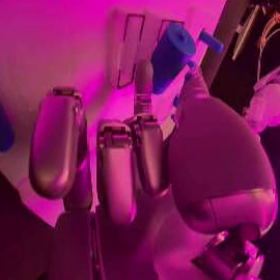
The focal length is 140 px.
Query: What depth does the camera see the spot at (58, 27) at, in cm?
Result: 6.6 centimetres
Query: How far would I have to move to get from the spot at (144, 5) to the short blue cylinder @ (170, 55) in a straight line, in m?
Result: 0.043 metres
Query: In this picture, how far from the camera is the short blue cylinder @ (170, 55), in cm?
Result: 10.6 centimetres
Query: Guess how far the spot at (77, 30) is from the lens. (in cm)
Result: 7.6 centimetres
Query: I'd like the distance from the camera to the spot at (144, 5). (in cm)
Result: 9.5 centimetres
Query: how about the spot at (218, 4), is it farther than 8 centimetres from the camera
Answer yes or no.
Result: yes
